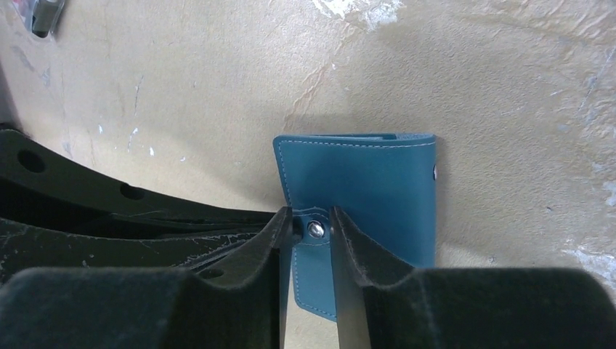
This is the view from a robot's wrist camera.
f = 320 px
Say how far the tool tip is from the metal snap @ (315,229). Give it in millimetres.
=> Something like 13 millimetres.
